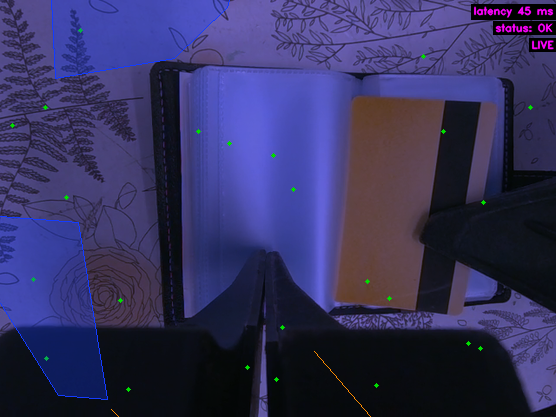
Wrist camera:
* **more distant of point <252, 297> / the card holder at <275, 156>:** The card holder at <275, 156>.
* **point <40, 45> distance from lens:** 130 millimeters.
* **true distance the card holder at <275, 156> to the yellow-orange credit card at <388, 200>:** 48 millimeters.
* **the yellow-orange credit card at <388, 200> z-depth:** 149 millimeters.
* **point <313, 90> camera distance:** 140 millimeters.
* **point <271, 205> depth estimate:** 145 millimeters.
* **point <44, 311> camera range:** 138 millimeters.
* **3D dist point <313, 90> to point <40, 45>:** 99 millimeters.
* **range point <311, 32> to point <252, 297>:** 113 millimeters.
